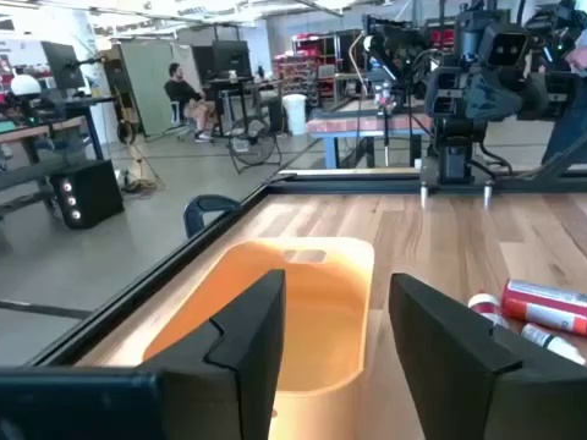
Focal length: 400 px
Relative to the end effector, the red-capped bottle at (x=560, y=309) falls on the right.
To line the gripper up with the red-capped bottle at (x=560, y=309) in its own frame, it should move 20.8 centimetres to the right and 13.1 centimetres down.
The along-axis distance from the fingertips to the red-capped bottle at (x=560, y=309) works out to 20.1 centimetres.
